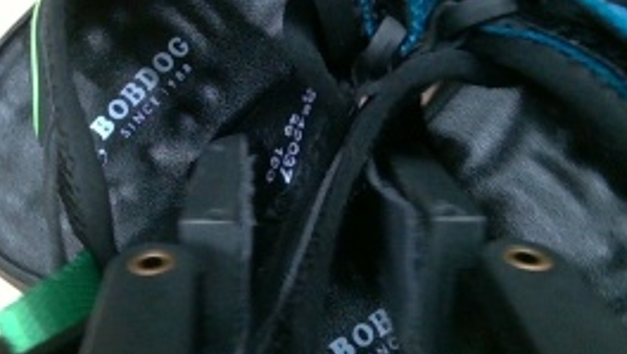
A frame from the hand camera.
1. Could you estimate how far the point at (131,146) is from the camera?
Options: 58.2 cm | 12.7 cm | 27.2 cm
12.7 cm
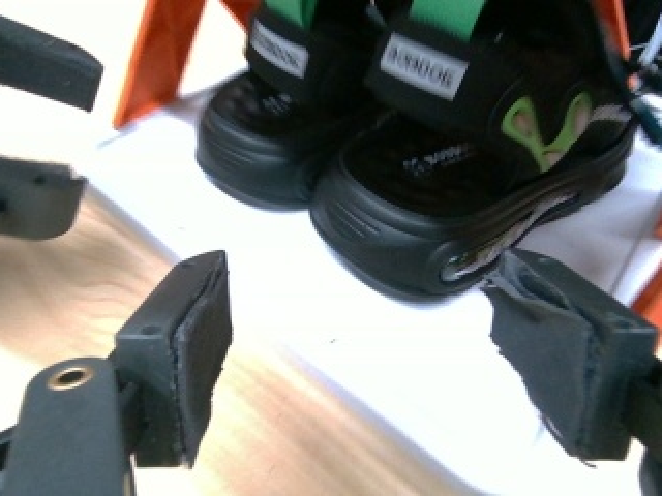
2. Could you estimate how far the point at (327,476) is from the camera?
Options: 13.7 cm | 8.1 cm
13.7 cm
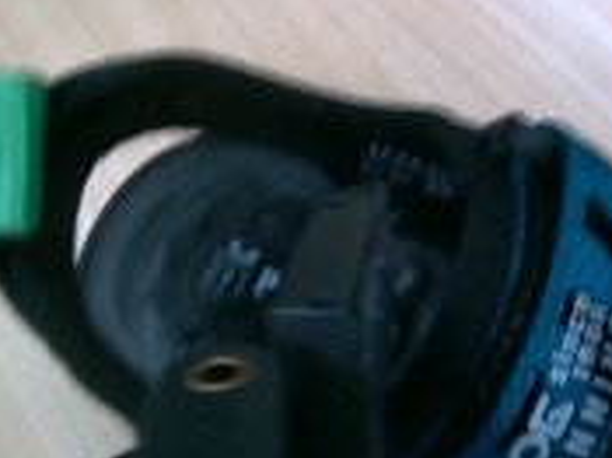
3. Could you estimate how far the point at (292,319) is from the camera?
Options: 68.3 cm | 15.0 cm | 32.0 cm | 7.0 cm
7.0 cm
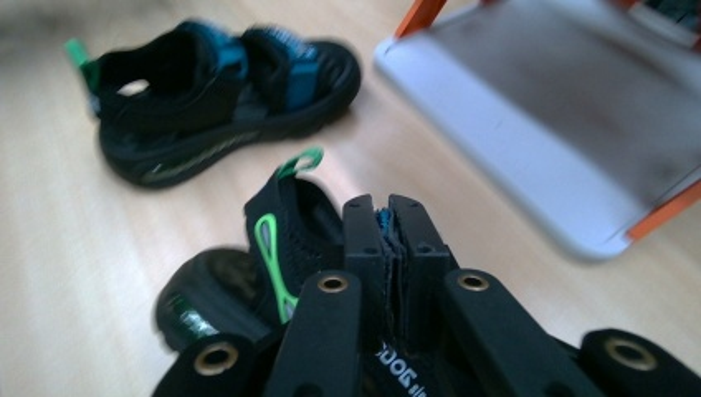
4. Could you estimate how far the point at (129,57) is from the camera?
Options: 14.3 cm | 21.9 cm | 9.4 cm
21.9 cm
